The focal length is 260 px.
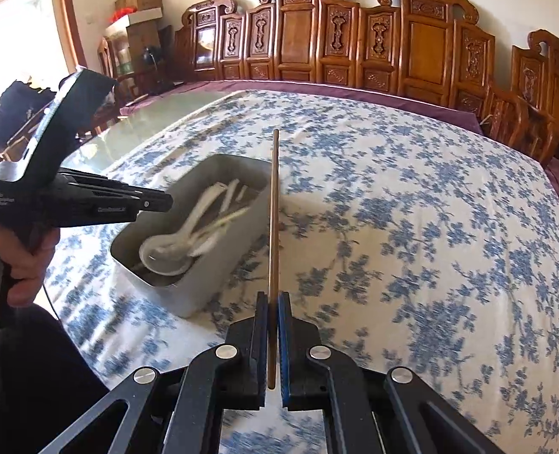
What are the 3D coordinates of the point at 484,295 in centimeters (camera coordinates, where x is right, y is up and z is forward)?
(22.7, -7.3, 21.6)

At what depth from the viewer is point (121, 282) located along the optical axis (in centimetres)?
26.7

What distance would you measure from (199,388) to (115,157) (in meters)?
0.651

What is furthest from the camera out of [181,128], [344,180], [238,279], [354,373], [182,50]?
[182,50]

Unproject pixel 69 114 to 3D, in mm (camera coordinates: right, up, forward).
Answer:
(-126, 70, 109)

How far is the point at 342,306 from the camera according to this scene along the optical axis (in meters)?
0.234

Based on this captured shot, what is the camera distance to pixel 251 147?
0.477 m

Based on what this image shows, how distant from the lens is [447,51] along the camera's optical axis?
2.716ft

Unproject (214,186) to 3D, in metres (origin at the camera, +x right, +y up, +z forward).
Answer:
(-0.089, 0.057, 0.350)

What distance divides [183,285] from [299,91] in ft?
3.872

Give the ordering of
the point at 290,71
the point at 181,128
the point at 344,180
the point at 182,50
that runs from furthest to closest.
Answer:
the point at 182,50 > the point at 290,71 > the point at 181,128 > the point at 344,180

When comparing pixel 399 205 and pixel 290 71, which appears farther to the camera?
pixel 290 71

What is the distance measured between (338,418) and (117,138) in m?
0.845

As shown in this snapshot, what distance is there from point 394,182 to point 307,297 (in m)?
0.235

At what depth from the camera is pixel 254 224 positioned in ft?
0.928

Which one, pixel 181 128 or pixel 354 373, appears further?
pixel 181 128

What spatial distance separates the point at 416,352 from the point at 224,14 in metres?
1.932

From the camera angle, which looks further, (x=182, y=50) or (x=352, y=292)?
(x=182, y=50)

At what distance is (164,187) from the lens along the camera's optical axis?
0.405 metres

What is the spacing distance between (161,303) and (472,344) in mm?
309

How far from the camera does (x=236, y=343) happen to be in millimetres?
84

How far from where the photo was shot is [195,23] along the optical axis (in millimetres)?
1398

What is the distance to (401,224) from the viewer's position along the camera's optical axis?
0.998 ft
